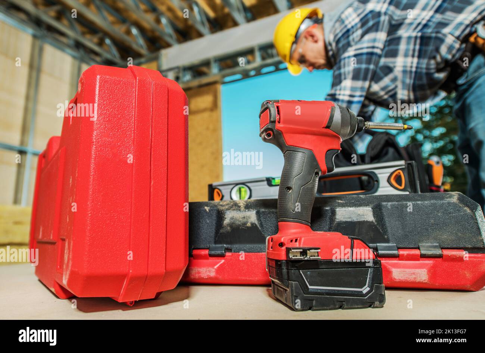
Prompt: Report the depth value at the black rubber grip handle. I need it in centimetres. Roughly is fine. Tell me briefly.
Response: Maybe 39 cm.

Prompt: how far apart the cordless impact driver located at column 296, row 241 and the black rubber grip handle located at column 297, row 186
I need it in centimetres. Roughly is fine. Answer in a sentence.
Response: I'd say 6 cm.

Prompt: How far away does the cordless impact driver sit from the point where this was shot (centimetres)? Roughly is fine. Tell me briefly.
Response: Roughly 36 cm from the viewpoint.

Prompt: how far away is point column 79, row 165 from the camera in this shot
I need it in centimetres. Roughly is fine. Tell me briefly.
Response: Approximately 34 cm.

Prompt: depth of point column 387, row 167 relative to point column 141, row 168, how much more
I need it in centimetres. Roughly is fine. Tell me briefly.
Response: Close to 16 cm.

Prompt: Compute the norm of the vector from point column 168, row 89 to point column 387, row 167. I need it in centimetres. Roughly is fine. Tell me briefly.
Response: About 33 cm apart.

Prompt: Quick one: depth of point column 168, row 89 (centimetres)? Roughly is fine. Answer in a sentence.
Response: I'd estimate 37 cm.

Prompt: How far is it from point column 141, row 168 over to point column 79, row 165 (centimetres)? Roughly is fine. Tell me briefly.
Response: About 6 cm apart.

